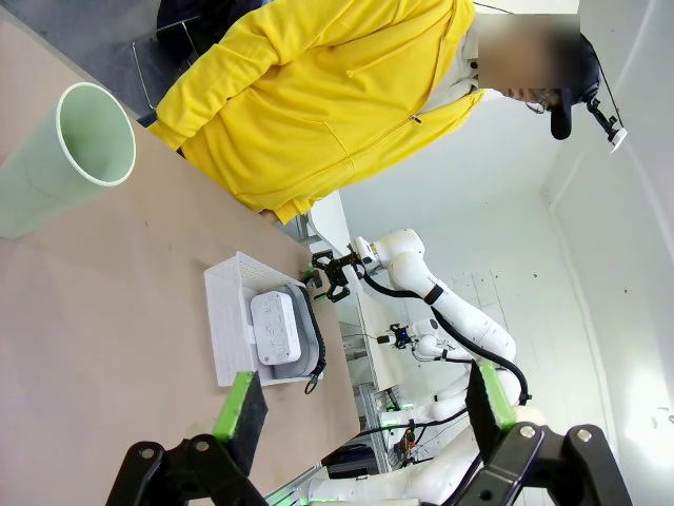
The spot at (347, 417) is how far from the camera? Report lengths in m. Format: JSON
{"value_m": 1.06}
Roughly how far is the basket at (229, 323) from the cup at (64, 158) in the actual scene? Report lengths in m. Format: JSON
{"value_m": 0.40}
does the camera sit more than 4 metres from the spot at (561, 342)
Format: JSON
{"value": false}
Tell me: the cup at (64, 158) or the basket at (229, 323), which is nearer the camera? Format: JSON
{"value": "cup"}
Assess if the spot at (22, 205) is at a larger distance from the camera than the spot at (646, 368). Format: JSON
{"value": false}
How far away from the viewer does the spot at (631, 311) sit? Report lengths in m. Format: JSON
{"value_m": 2.34}
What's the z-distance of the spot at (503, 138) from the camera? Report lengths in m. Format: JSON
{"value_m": 2.90}
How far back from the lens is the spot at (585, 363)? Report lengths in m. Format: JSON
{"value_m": 3.08}
